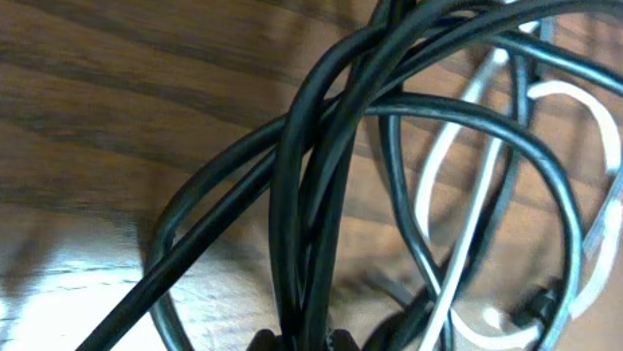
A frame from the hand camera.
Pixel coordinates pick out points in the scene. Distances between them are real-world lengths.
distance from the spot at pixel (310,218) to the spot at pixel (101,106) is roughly 1.9 inches
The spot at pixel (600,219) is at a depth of 7.4 inches.
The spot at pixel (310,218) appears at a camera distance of 3.4 inches.
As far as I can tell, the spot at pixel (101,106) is 3.5 inches from the camera.
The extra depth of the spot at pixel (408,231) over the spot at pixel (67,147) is 1.7 inches.
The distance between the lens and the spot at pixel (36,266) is 3.6 inches.
